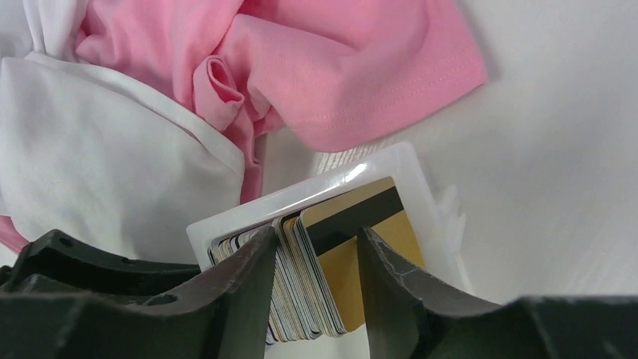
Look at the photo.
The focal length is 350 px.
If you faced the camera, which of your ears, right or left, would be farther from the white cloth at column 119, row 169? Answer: left
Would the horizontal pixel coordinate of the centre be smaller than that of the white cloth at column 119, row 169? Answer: no
